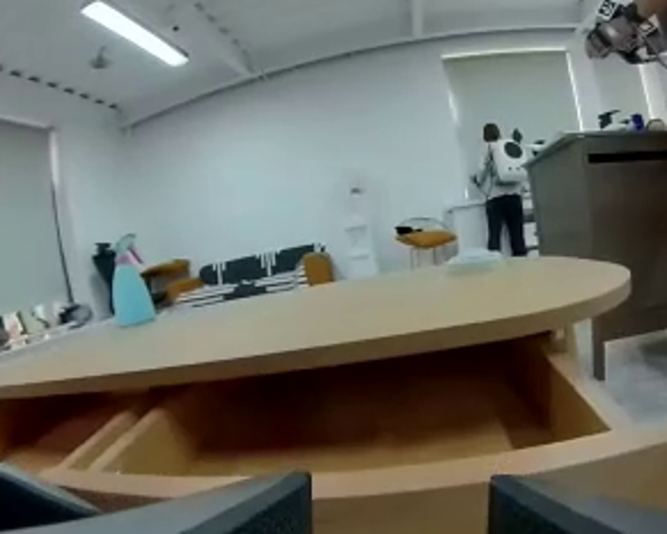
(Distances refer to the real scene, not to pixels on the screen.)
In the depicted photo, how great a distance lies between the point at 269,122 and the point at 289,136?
0.29 metres

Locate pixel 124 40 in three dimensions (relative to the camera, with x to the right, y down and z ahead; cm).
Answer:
(-196.1, -207.6, 276.6)

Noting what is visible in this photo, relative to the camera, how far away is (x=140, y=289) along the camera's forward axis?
70.0cm

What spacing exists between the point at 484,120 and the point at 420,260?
65.76 inches

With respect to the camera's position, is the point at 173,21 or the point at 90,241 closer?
the point at 173,21

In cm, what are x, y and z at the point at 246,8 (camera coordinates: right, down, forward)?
(-83.8, -229.0, 275.9)

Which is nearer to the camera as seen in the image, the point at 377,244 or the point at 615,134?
the point at 615,134

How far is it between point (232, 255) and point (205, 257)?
357 mm

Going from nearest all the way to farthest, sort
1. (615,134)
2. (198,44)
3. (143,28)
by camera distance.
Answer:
(615,134)
(143,28)
(198,44)

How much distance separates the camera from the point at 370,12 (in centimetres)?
304.3

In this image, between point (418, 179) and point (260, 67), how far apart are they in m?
2.11

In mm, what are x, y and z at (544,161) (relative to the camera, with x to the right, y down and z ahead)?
(682, -368, 994)

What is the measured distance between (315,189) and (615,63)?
12.539 ft

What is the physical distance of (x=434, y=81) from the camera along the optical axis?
3.40m

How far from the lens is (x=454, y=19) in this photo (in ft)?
10.14

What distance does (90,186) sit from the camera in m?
3.56

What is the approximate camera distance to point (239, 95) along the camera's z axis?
380.7 centimetres

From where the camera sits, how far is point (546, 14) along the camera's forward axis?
9.389ft

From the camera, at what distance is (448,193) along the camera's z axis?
135.97 inches

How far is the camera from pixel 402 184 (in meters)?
3.54

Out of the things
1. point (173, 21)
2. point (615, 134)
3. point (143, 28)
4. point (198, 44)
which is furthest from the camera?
point (198, 44)

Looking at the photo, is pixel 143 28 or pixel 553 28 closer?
pixel 143 28

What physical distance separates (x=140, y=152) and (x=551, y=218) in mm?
4556
